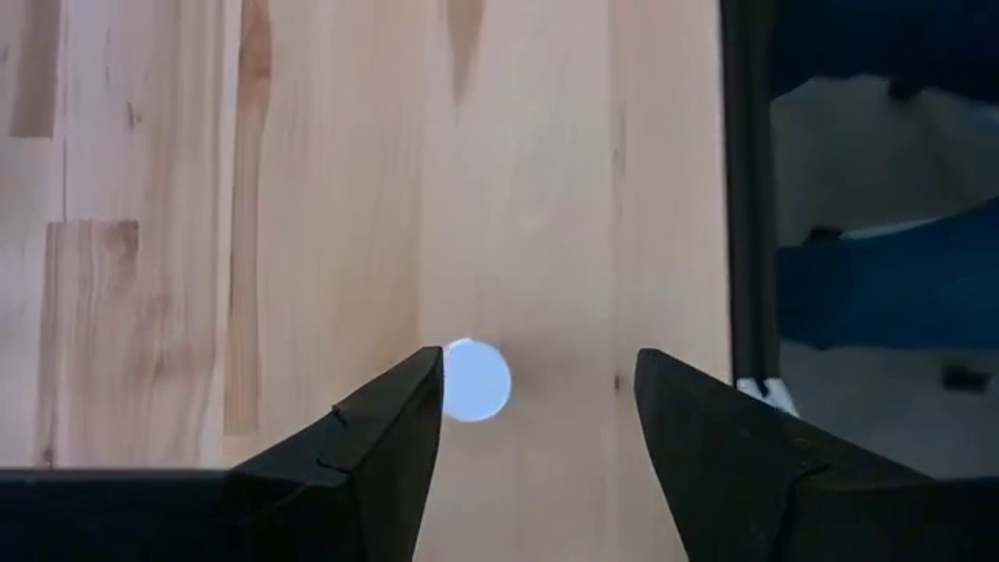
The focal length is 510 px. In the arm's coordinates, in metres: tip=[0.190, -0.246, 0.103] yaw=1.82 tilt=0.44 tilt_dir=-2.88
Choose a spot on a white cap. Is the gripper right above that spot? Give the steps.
White cap: at (473, 380)
Where the gripper would land: (528, 352)
Gap right in the image ~ -0.020 m
Gap up in the image ~ -0.006 m
Image right, in the arm's axes = (cos(yaw), sin(yaw)) = (cos(1.82), sin(1.82)) = (-0.247, 0.969)
Image up, in the arm's axes = (-sin(yaw), cos(yaw)) = (-0.969, -0.247)
Move = gap right * image right + gap up * image up = -0.020 * (-0.247, 0.969) + (-0.006) * (-0.969, -0.247) = (0.011, -0.018) m
Target = tip + move = (0.190, -0.246) + (0.011, -0.018) = (0.201, -0.264) m
Length of the move = sqrt(0.011**2 + (-0.018)**2) = 0.021 m
Lined up (within 0.02 m)? 0.021 >= 0.02, so no
